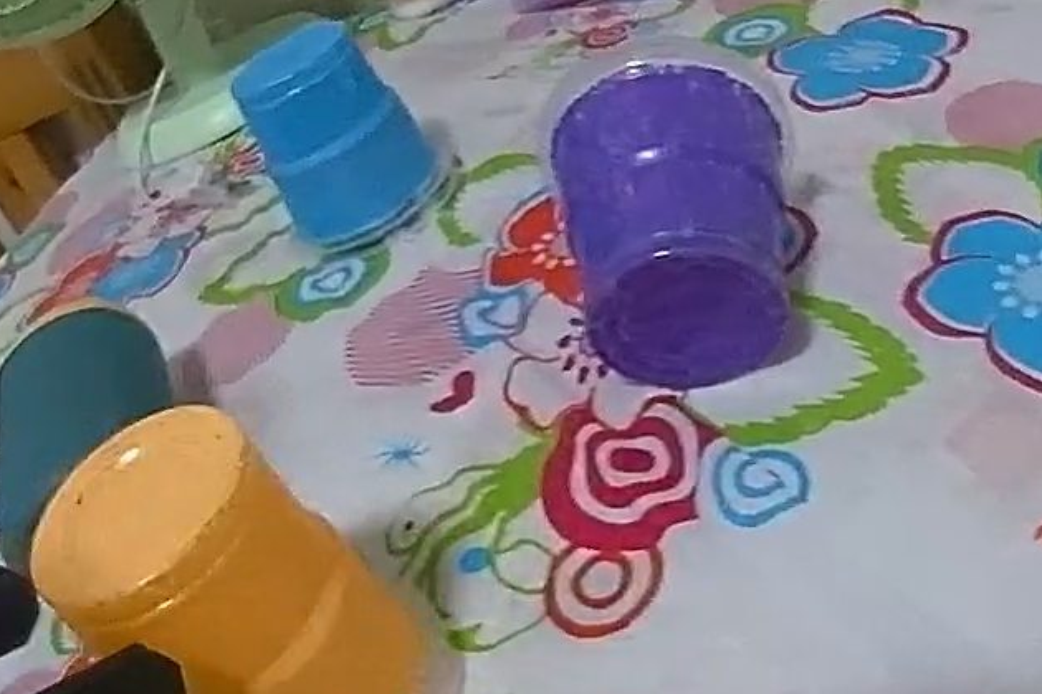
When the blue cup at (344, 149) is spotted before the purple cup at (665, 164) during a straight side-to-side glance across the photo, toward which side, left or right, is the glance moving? right
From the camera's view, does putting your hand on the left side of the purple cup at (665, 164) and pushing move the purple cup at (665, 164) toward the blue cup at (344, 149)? no
